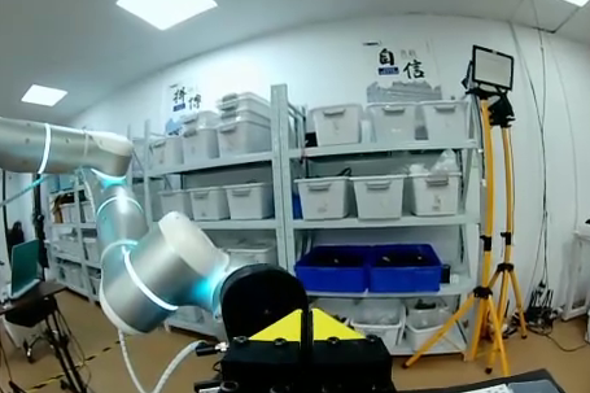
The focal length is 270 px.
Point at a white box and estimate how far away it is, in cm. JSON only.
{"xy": [379, 195], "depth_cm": 139.5}
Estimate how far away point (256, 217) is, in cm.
173.3
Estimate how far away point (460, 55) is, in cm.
170.8
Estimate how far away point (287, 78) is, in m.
2.093
